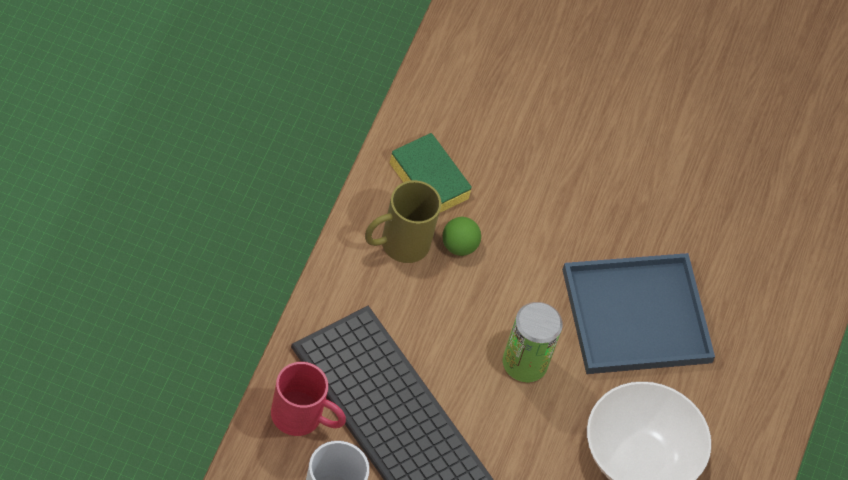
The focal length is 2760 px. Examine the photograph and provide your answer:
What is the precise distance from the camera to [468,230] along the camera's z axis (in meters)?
3.967

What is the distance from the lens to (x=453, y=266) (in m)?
3.997

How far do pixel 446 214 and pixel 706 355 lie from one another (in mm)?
433

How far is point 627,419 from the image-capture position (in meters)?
3.889

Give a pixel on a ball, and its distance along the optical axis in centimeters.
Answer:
[461, 236], 396.5 centimeters

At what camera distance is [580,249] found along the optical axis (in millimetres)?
4044

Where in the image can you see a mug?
(302, 400)

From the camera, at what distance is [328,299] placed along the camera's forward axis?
12.922 feet

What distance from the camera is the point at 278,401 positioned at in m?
3.766

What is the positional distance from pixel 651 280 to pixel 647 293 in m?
0.024

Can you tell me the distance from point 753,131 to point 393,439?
80.1 cm

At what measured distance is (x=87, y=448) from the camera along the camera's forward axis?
4779 mm

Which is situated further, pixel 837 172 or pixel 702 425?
pixel 837 172

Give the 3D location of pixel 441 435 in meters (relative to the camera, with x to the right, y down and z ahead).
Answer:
(0.024, 0.272, 3.832)

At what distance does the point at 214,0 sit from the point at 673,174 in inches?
57.71

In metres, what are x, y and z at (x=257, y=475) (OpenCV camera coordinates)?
(-0.228, 0.323, 3.775)

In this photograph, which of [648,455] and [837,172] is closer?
[648,455]

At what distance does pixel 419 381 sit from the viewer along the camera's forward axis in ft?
12.704
